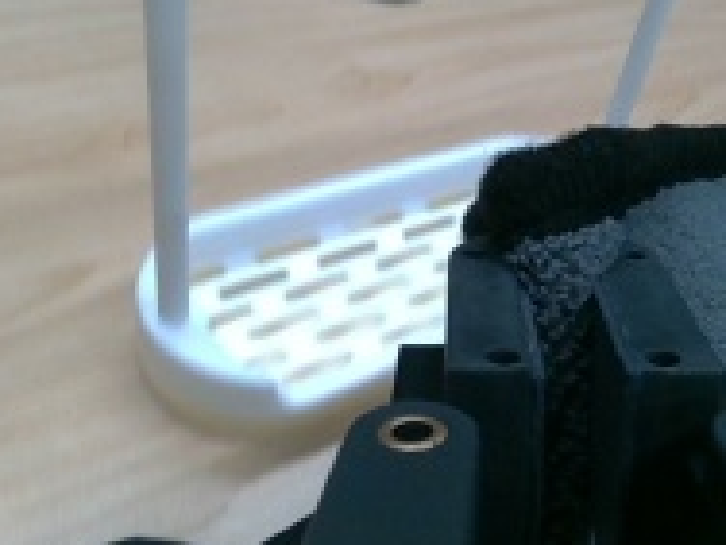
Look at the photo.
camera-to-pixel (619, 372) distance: 7.7 centimeters
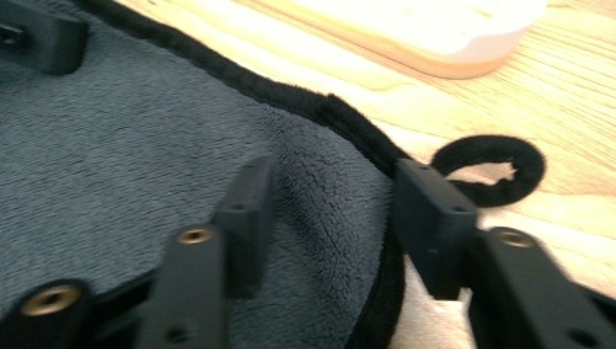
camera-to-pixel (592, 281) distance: 10.2 centimeters
